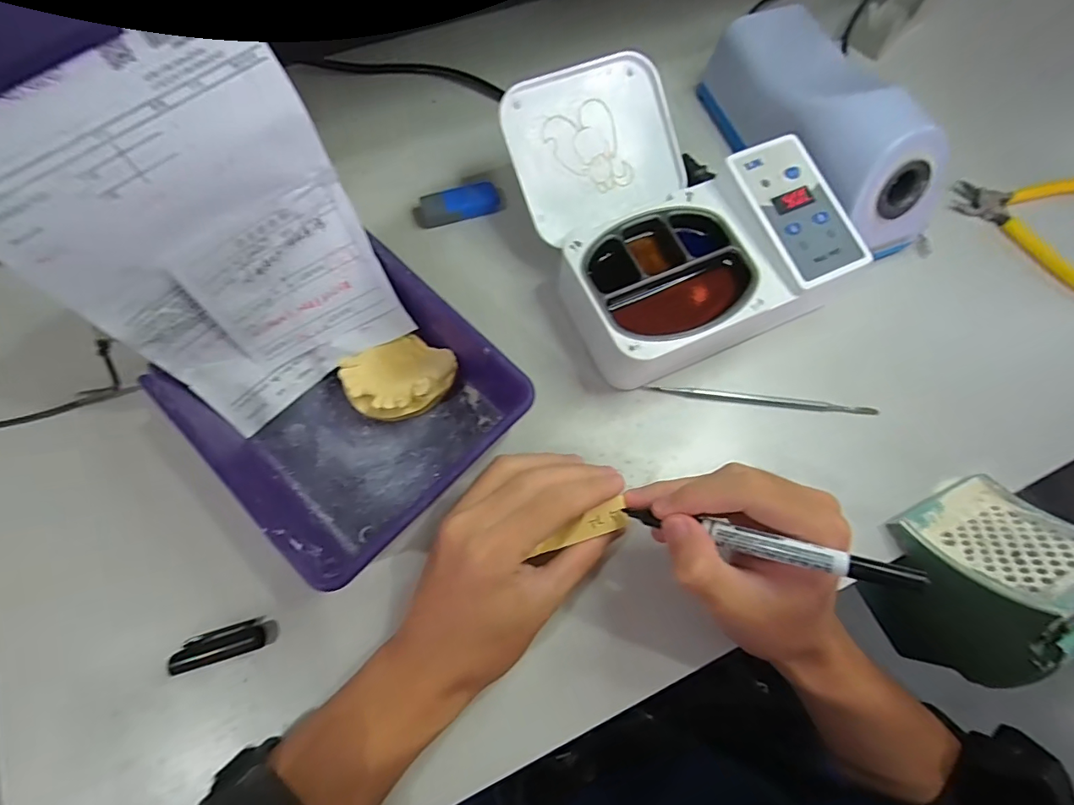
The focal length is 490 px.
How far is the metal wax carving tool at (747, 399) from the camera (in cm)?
35.3
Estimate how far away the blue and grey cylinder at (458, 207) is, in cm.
39.9
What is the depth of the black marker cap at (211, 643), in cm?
28.5
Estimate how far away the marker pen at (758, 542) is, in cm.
23.3
